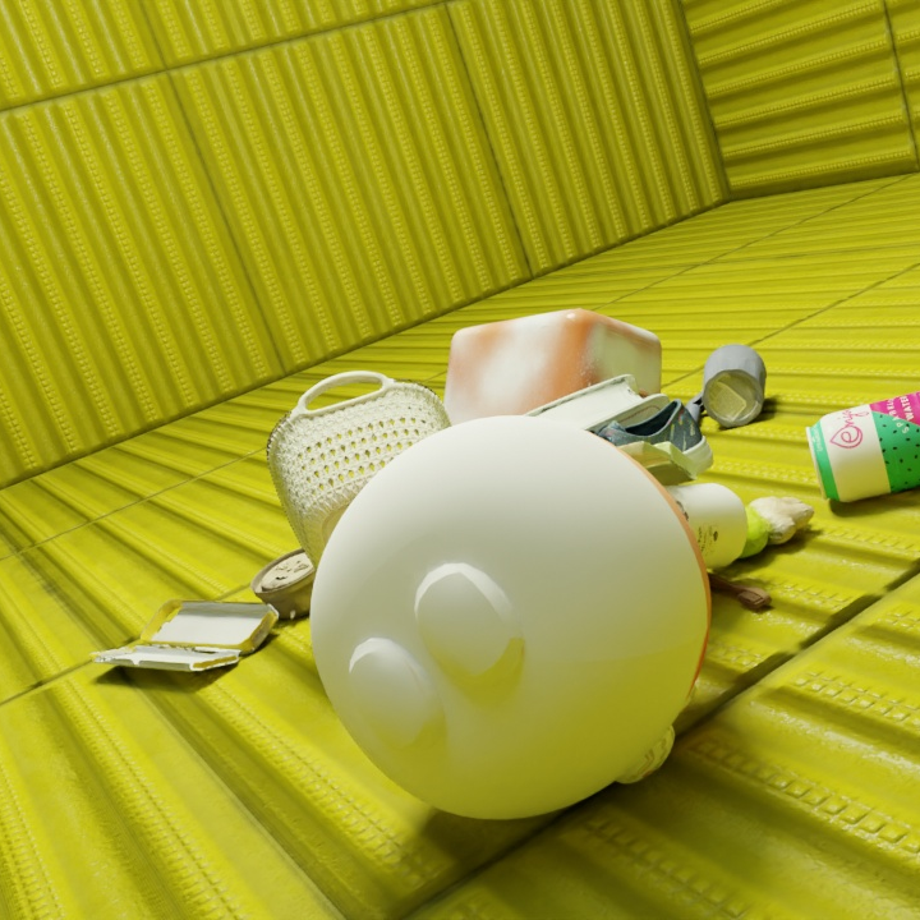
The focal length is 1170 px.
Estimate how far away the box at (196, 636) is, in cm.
128.2
